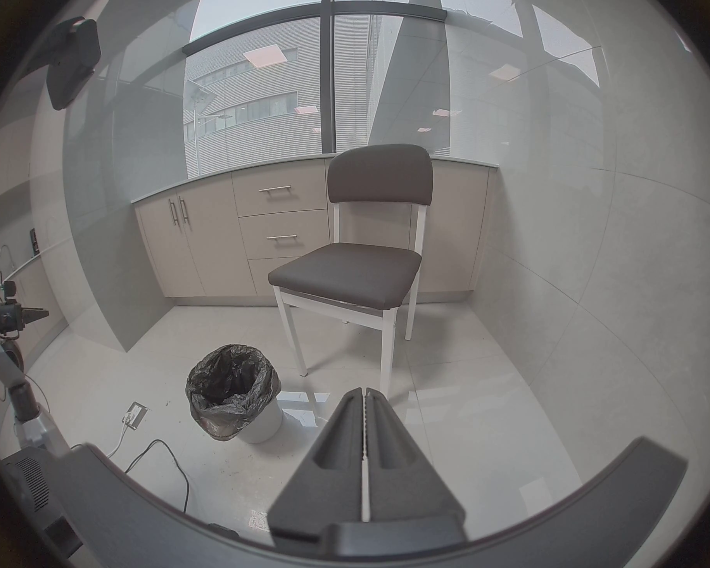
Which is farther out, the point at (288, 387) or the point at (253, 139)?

The point at (253, 139) is deeper.

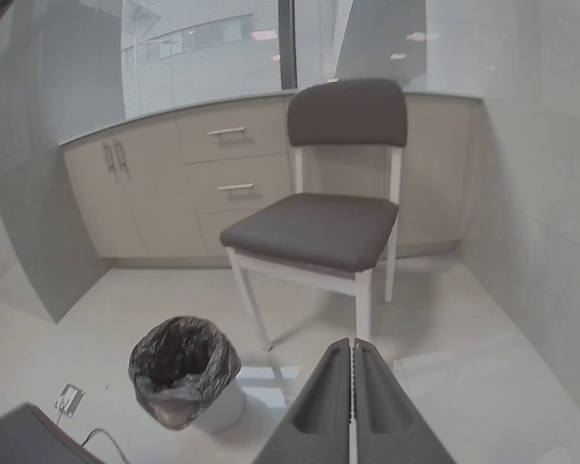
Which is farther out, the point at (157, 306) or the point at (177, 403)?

The point at (157, 306) is deeper.

